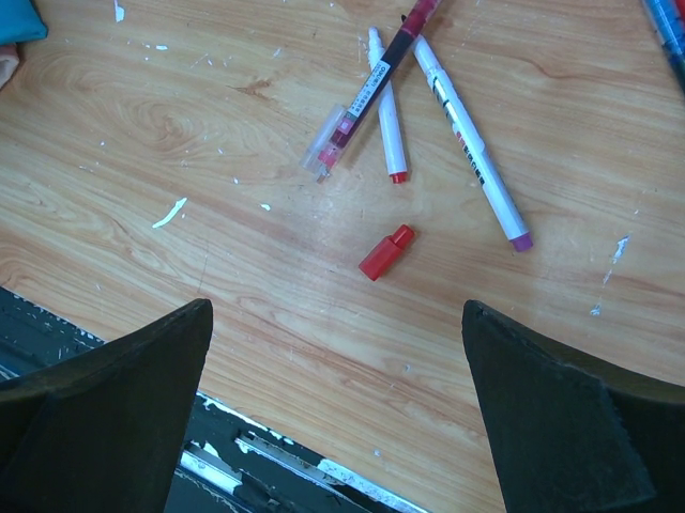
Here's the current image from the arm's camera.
the red cap at (391, 246) from gripper fingertips ... 8.4 cm
the reddish pen at (324, 152) depth along approach from the gripper tips ... 10.2 cm
the white pen at (510, 219) distance (gripper tips) ... 11.3 cm
the teal cloth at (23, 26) left-right relation to gripper ... Left
the teal cloth z-depth ... 27.9 cm
